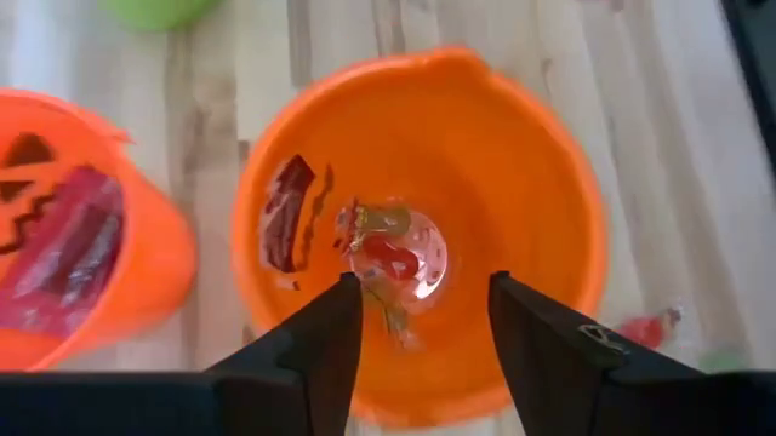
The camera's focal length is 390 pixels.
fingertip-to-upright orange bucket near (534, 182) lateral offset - 66 mm to the right
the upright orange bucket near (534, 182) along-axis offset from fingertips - 109 mm
